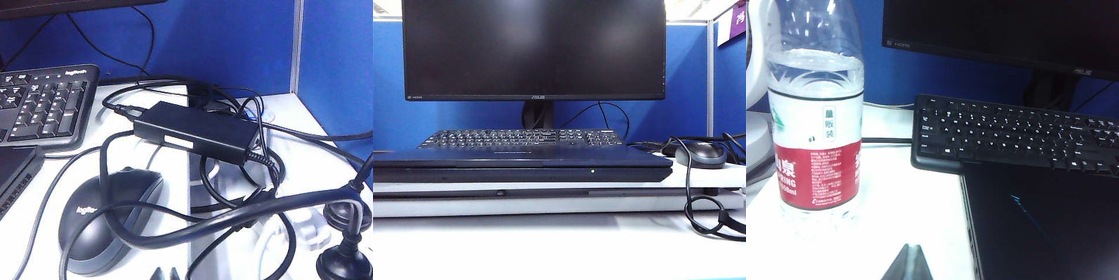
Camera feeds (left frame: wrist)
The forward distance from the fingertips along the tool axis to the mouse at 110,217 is 8 centimeters.
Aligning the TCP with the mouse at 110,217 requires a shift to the left.
